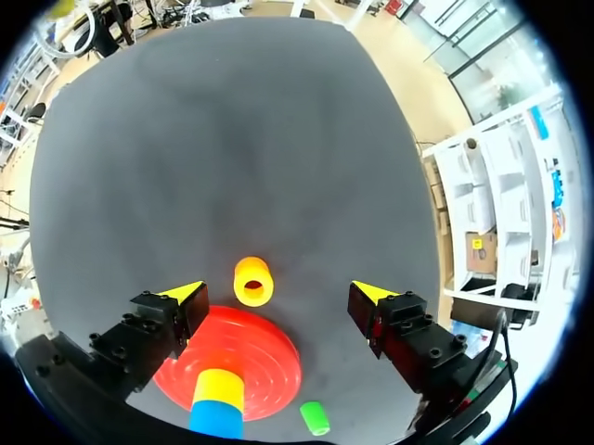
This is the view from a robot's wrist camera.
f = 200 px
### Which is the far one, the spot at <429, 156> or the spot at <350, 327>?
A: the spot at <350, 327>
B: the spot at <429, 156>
B

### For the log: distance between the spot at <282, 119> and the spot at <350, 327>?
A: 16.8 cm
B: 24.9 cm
B

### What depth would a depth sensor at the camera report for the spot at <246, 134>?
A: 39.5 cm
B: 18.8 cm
B

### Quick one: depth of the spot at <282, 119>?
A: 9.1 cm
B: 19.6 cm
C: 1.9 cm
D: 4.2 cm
B

